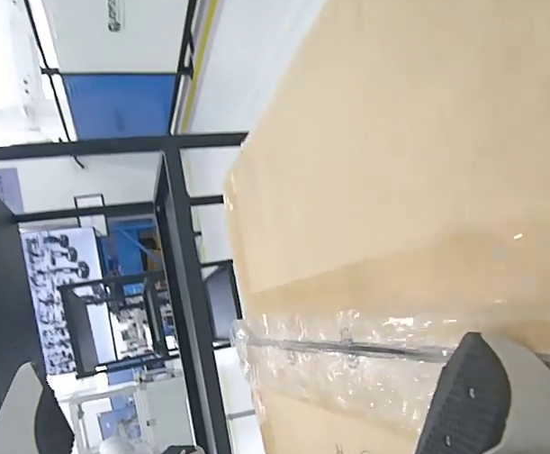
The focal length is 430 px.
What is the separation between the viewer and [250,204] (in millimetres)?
269

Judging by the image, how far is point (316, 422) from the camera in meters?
0.209

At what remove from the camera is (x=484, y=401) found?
8.2 centimetres

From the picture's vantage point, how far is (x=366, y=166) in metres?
0.148

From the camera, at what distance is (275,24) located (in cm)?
215.0

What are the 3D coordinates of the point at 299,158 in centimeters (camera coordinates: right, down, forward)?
(1.0, -2.8, 19.7)

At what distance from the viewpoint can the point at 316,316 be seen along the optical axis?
194 mm

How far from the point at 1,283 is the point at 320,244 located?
74.6 centimetres

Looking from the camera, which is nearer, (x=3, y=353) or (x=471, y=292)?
(x=471, y=292)

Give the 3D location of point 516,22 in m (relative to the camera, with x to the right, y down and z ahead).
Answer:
(0.049, -0.041, 0.094)

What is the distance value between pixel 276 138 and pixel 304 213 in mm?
46

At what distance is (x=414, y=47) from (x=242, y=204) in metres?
0.174

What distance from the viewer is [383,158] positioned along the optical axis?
139 millimetres

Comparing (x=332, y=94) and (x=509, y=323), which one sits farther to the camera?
(x=332, y=94)

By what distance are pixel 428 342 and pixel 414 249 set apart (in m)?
0.027

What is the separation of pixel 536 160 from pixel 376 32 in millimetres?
68

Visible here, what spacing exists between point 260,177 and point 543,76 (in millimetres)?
169

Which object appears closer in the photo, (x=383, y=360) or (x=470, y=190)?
(x=470, y=190)

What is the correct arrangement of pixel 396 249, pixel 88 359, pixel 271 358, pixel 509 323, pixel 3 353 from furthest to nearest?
pixel 88 359 > pixel 3 353 > pixel 271 358 > pixel 396 249 > pixel 509 323

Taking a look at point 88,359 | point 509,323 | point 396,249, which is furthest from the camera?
point 88,359

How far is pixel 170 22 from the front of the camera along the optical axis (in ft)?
10.085

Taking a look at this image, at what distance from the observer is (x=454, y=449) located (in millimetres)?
83

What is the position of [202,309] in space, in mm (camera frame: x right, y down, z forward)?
(-119, 137, 701)
